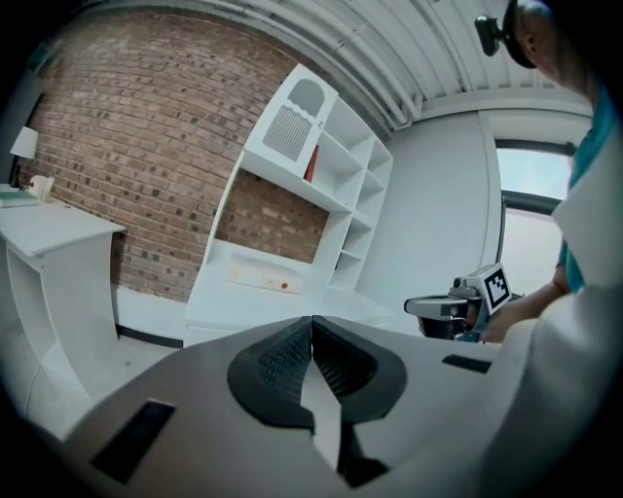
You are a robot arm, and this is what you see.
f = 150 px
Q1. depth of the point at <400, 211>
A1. Around 123.6 centimetres.

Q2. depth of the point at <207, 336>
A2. Around 26.8 centimetres.

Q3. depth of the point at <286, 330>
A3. Around 8.8 centimetres.

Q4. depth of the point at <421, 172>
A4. Around 111.5 centimetres.

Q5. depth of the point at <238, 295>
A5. Around 43.7 centimetres.

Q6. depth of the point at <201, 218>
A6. Around 73.6 centimetres.

